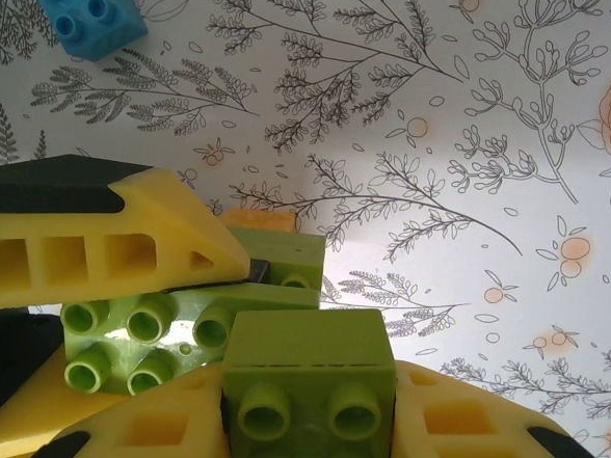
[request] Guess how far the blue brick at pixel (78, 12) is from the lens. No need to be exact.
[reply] 6 inches.
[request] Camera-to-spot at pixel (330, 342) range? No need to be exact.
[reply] 3 inches.
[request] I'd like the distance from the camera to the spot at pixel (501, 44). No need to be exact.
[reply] 7 inches.
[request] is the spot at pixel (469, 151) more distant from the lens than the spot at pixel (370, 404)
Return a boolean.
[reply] True
